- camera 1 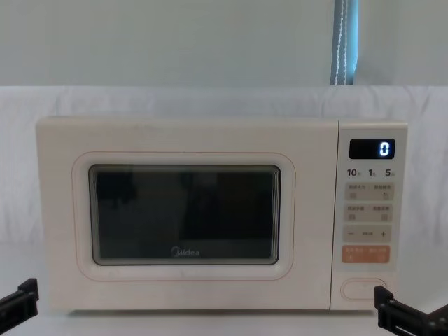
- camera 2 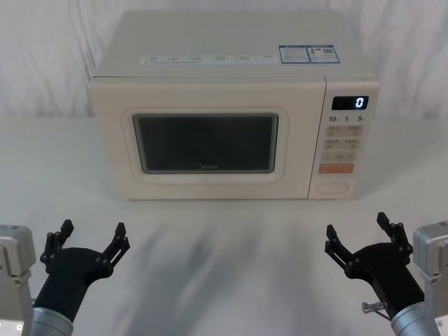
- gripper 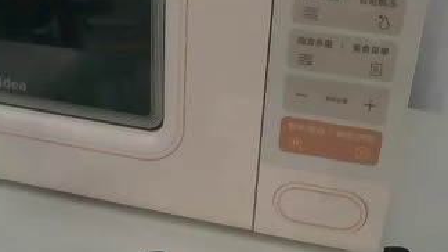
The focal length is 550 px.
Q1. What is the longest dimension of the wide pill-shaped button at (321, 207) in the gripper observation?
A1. About 6 centimeters, I think.

